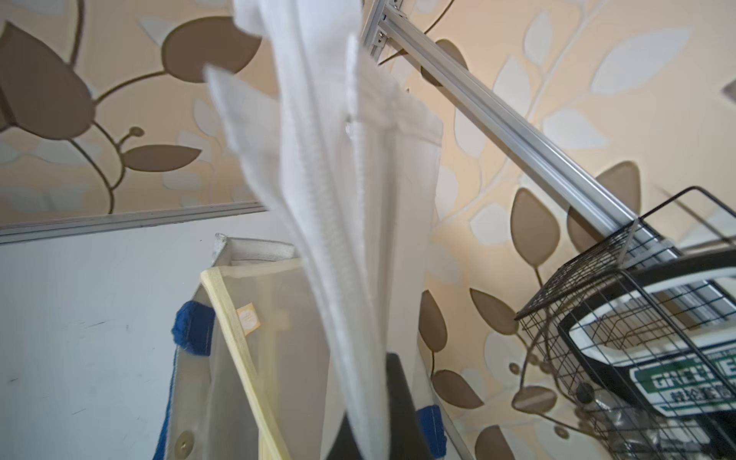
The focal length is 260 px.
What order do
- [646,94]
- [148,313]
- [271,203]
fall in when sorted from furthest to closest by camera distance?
[148,313] > [646,94] > [271,203]

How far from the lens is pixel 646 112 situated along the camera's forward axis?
0.256 meters

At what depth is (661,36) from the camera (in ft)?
0.801

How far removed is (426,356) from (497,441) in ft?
0.536

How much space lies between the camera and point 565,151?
305 millimetres

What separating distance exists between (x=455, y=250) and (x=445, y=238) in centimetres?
2.5

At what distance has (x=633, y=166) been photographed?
26.6 cm

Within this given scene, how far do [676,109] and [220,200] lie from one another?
0.758 metres

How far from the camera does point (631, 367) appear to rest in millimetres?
183

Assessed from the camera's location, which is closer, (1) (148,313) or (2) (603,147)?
(2) (603,147)

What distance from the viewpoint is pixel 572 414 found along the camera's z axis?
1.149 feet

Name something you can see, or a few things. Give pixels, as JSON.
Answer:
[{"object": "yellow-trimmed mesh pouch", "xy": [238, 338]}]

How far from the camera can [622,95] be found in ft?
0.878

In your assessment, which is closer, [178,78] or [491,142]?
[491,142]

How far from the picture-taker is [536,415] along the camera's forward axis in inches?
15.09

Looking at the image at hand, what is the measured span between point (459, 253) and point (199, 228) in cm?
49.4

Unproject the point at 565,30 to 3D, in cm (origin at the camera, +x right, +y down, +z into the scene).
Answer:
(22.1, -21.0, 29.6)

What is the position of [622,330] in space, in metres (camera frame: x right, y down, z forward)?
(0.178, 0.070, 0.185)
